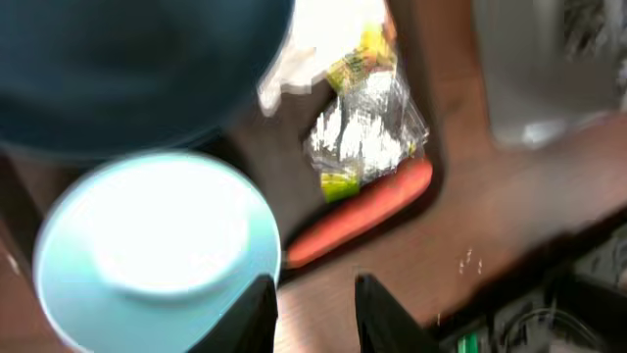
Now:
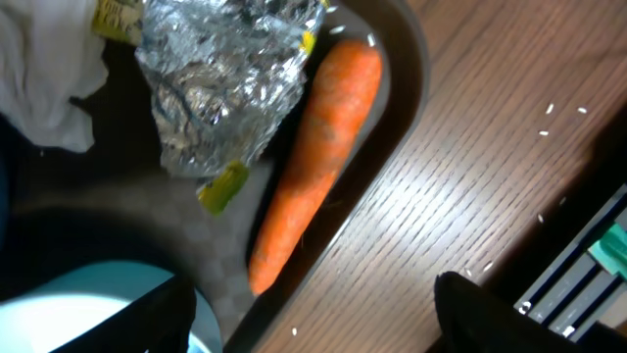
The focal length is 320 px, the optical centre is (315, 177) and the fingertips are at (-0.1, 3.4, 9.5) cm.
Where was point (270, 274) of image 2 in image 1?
[311, 249]
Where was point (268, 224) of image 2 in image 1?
[330, 219]
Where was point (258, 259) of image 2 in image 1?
[308, 237]
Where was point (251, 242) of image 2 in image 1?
[308, 223]
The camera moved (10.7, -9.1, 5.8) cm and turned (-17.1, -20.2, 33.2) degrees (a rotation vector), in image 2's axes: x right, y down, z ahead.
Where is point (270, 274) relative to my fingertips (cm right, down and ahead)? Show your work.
Match in image 1: (311, 249)
Lens distortion: small
With the camera's turn undone = (311, 249) rotated by (17.1, 20.2, -33.2) degrees = (437, 114)
Shift in x = 437 - 270 = 167 px
Pixels from centre = 437 - 315 = 122 px
Depth = (focal length × move right - pixels from centre × move ahead) / shift = (320 × 10.7 - 122 × 5.8) / 167 = (3424 - 707.6) / 167 = 2716.4 / 167 = 16.3 cm
Right of the camera = (x - centre x) × depth / focal length = (270 - 315) × 16.3 / 320 = -2.3 cm
Down from the camera = (y - centre y) × depth / focal length = (274 - 177) × 16.3 / 320 = 4.9 cm
Offset = (right, down, depth) - fingertips = (-2.3, 4.9, 16.3) - (-0.1, 3.4, 9.5) = (-2.2, 1.5, 6.8) cm
Between the fingers? no
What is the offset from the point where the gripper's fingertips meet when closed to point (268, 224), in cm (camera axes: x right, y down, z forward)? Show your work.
Match in image 1: (330, 219)
Lens distortion: small
With the camera's turn undone = (330, 219) rotated by (17.1, 20.2, -33.2) degrees = (440, 75)
Shift in x = 440 - 268 = 172 px
Pixels from centre = 440 - 315 = 125 px
Depth = (focal length × move right - pixels from centre × move ahead) / shift = (320 × 10.7 - 125 × 5.8) / 172 = (3424 - 725) / 172 = 2699 / 172 = 15.7 cm
Right of the camera = (x - centre x) × depth / focal length = (268 - 315) × 15.7 / 320 = -2.3 cm
Down from the camera = (y - centre y) × depth / focal length = (224 - 177) × 15.7 / 320 = 2.3 cm
Offset = (right, down, depth) - fingertips = (-2.3, 2.3, 15.7) - (-0.1, 3.4, 9.5) = (-2.2, -1.1, 6.2) cm
Between the fingers? no
